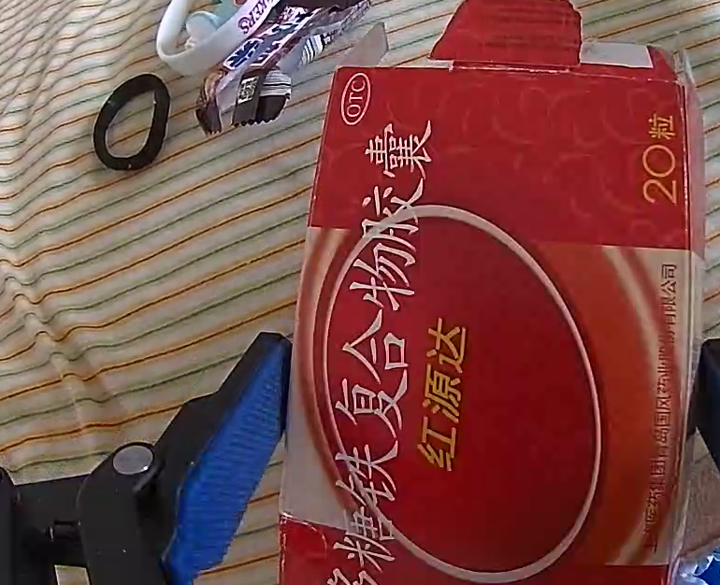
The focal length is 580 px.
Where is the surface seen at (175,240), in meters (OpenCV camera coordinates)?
(-0.067, -0.016, 0.200)

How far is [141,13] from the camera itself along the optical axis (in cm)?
23.7

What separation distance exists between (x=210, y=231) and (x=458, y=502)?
0.13m

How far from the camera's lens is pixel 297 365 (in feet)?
0.38

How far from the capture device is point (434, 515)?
0.10m

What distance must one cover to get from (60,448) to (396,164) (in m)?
0.16

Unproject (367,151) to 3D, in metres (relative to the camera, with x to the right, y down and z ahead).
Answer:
(0.001, -0.028, 0.114)

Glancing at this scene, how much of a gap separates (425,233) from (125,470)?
0.07m

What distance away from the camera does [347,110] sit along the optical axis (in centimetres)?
11.7

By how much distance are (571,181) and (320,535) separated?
0.09 metres

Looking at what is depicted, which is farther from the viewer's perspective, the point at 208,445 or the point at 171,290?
the point at 171,290

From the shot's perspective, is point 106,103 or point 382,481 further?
point 106,103

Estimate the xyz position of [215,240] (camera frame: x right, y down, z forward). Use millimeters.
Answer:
(-51, -17, 197)

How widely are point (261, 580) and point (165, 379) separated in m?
0.07

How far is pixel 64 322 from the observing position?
0.19m

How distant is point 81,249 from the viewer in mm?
205

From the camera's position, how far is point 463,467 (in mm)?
102

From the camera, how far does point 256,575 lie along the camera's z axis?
0.17m

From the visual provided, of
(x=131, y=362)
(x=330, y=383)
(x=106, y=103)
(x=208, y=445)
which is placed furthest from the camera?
(x=106, y=103)

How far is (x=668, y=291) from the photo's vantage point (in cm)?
9.2

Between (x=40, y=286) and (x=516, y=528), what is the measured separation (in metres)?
0.19

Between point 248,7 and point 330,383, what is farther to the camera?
point 248,7

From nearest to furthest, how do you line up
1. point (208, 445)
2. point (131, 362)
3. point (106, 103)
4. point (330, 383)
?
point (208, 445), point (330, 383), point (131, 362), point (106, 103)
